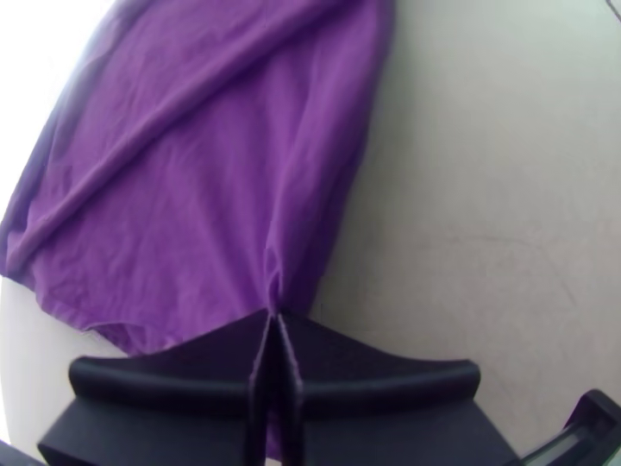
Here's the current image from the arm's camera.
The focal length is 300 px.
Is pixel (452, 198) nearer than 2.4 inches to the camera or not? Write 1 for yes and 0 for no.
0

At what distance from the camera does pixel (257, 49) appear? In inches, please.
6.5 inches

From this vantage point, how far off is pixel (450, 355)? In inches, please.
4.3 inches

Does pixel (511, 180) appear deeper in the image than pixel (54, 90)? Write 1 for yes and 0 for no.
0

